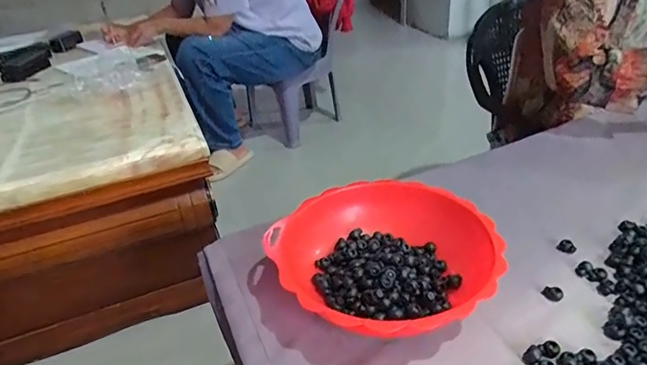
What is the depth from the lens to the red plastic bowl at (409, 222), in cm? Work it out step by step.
Edges: (262, 246), (507, 247)
Physical span parallel to the image plane ~ 27.4 cm
Apparent span = sqrt((507 - 262)**2 + (247 - 246)**2) = 245 px
Focal length ~ 470 px
Distance = focal length * physical span / apparent span = 470 * 27.4 / 245 = 52.6 cm
